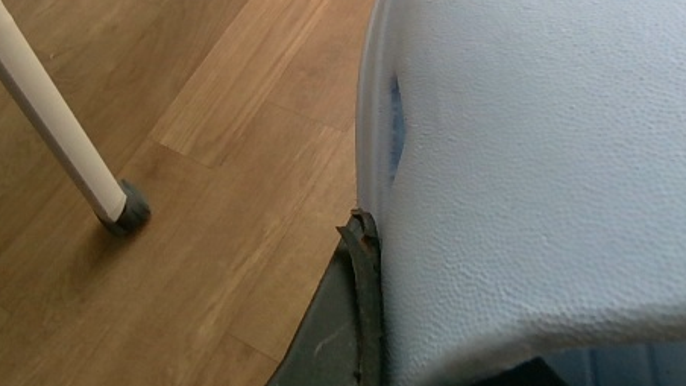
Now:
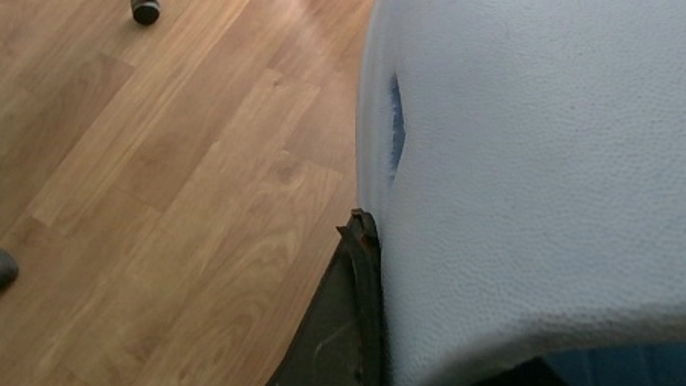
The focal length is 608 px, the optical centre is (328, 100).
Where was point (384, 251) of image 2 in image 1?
on the gripper
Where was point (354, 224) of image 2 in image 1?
on the gripper
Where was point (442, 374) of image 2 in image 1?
on the gripper
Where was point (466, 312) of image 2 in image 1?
on the gripper
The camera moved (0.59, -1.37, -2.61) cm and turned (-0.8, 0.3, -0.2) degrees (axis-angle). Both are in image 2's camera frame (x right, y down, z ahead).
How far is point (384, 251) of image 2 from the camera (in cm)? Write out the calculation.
Match in image 1: it moves with the camera, so can't triangulate
Estimated depth ~ 7.5 cm
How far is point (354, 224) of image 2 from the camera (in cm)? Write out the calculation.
Match in image 1: it moves with the camera, so can't triangulate
Estimated depth ~ 8.2 cm
